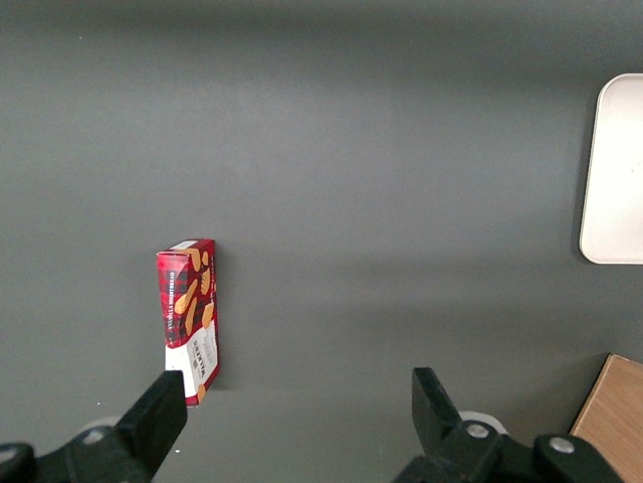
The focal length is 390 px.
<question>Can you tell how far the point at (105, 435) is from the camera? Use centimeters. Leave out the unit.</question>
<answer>10</answer>
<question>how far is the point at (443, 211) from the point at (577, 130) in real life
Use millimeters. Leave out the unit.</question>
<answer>209</answer>
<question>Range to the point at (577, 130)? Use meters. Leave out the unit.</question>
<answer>0.53</answer>
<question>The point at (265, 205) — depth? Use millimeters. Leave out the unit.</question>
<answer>537</answer>
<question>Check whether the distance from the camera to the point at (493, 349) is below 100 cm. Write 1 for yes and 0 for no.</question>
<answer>1</answer>
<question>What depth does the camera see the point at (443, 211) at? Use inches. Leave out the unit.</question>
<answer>21</answer>
